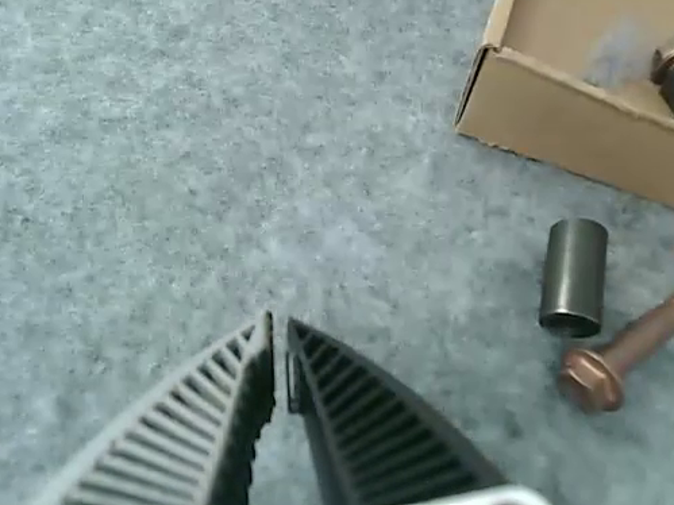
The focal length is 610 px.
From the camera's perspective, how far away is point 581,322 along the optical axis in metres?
0.18

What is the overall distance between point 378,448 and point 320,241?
0.12 metres

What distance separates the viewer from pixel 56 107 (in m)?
0.23

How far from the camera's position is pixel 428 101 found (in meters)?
0.23

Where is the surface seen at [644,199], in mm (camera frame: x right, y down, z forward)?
(109, -19, 215)

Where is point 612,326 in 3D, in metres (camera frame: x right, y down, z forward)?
(0.087, 0.023, 0.192)

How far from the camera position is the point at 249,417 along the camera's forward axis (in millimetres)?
106

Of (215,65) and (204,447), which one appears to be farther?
(215,65)

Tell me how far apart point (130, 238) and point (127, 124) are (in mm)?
46

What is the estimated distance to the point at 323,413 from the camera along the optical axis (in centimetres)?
10.0

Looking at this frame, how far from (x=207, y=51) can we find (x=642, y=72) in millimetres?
175

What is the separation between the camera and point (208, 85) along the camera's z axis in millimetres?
229

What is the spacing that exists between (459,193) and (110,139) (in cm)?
12.6

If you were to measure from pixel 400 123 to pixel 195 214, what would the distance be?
0.268ft

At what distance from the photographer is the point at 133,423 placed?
0.10m

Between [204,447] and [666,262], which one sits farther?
[666,262]

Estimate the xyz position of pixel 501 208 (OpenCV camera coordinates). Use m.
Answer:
(0.057, -0.015, 0.210)

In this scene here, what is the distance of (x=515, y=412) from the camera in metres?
0.18

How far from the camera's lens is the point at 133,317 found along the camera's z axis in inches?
7.46

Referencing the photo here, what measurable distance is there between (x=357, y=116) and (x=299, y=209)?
0.148 feet

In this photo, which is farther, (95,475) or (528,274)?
(528,274)
